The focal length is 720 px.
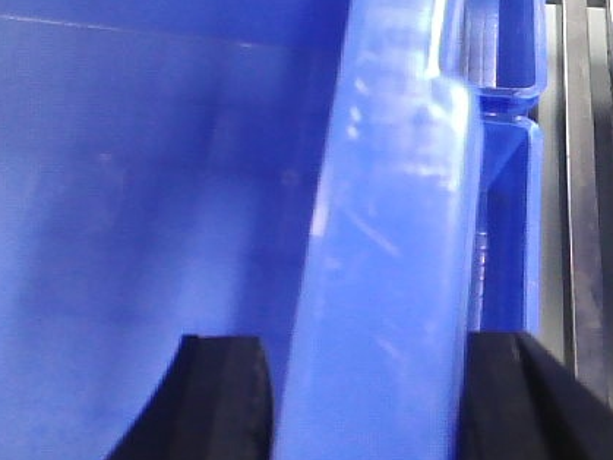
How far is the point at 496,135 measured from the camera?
0.82m

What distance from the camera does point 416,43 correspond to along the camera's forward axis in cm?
11.8

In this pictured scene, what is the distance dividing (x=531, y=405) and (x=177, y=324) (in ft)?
0.63

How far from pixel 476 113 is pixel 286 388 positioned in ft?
0.17

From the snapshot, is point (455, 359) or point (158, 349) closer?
point (455, 359)

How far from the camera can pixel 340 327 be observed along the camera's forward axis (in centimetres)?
10.0

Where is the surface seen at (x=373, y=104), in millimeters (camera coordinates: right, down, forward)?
(11, -20, 114)

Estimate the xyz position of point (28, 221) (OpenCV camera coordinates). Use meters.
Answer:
(-0.107, -0.004, 0.289)

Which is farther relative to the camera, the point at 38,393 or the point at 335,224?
the point at 38,393

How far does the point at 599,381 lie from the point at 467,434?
2.732ft

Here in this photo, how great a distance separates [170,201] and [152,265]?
26 mm

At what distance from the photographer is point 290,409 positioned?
0.314 feet

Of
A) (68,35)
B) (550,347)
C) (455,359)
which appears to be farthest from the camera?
(550,347)

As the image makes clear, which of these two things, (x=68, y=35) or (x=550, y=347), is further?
(x=550, y=347)

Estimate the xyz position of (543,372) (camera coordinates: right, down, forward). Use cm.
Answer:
(3.2, 1.9, 9.8)

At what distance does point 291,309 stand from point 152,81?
0.362 feet

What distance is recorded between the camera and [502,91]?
812 mm

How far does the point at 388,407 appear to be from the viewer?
0.313 ft

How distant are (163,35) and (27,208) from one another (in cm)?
8.9

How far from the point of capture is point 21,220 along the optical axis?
28.9 centimetres

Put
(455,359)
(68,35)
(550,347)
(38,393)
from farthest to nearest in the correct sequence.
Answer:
(550,347) > (68,35) > (38,393) > (455,359)

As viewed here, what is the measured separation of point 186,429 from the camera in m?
0.09

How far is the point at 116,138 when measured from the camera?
0.969 ft
